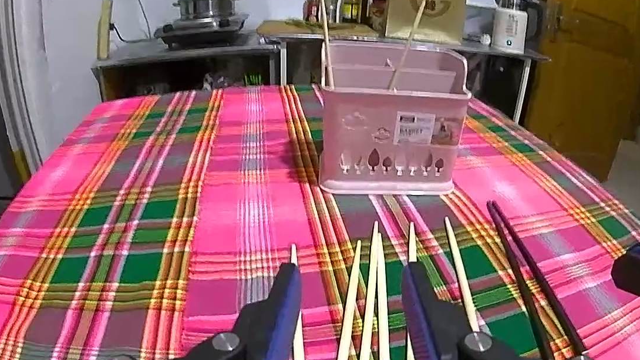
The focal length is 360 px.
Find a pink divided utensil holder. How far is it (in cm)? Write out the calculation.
Position in the image: (385, 143)
Edge pixels: (323, 116), (464, 120)
Size in pixels = sqrt((464 - 323)**2 + (120 - 116)**2) = 141 px
Physical size ~ 13.7 cm
Depth = focal length * physical size / size in pixels = 360 * 13.7 / 141 = 35.0 cm
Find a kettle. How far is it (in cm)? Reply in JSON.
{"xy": [512, 26], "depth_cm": 124.1}
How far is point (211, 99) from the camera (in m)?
0.609
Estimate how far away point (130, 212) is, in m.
0.315
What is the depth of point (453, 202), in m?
0.366
